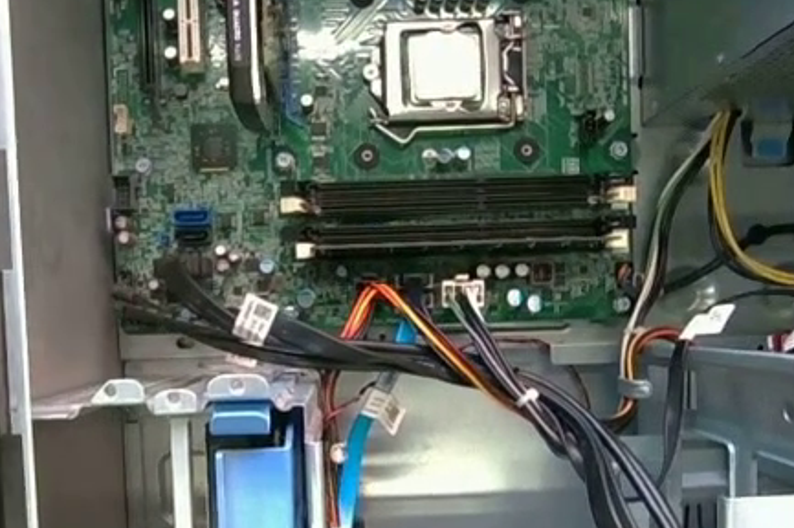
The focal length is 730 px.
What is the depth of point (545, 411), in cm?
29.1
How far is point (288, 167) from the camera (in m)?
0.338
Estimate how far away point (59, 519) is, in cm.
27.0
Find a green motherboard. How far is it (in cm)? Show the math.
Pixel: (428, 140)
Edge pixels: (112, 119), (629, 119)
Span in pixels = 629 - 112 = 517 px
Real span: about 24.1 cm
Depth = focal length * real span / span in pixels = 730 * 24.1 / 517 = 34.0 cm
